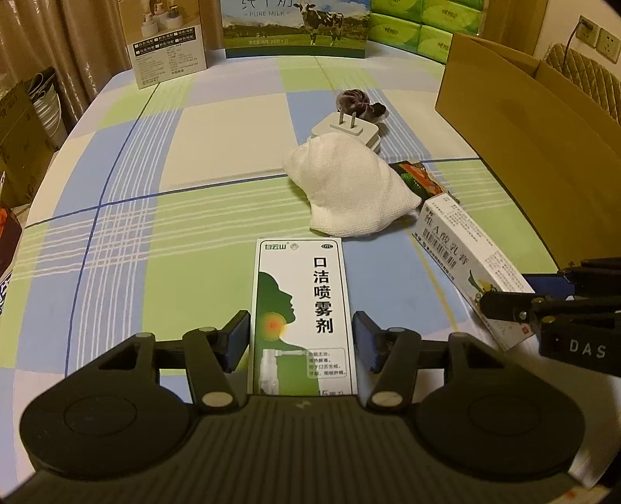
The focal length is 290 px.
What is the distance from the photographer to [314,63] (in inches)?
17.18

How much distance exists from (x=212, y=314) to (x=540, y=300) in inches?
7.95

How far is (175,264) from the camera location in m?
0.206

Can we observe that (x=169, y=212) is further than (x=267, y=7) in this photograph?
No

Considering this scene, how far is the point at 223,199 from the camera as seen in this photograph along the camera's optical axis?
245 millimetres

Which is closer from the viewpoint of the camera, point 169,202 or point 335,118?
point 169,202

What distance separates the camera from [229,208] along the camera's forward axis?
24.0 cm

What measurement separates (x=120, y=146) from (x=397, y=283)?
13.79 inches

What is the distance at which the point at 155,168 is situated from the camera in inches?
10.68

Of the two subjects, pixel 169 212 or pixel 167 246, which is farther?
pixel 169 212

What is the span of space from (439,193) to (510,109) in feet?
0.504

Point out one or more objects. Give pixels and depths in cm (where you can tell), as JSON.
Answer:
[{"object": "green-and-white spray box", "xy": [301, 314], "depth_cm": 14.0}, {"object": "checked bench", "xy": [128, 240], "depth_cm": 21.8}, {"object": "white knitted cloth", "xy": [349, 190], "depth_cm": 20.7}, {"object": "dark scrunchie", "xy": [359, 103], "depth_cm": 27.8}, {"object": "white plug adapter", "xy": [346, 130]}]

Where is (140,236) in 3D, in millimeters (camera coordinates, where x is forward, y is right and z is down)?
(222, -140, -8)

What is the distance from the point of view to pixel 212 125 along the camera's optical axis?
1.035 feet

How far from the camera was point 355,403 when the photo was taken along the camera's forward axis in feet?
0.197

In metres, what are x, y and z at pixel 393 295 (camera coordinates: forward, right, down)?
(0.195, 0.064, 0.035)

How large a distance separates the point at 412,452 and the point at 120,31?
5.084ft

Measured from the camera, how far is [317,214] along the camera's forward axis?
22.0 cm
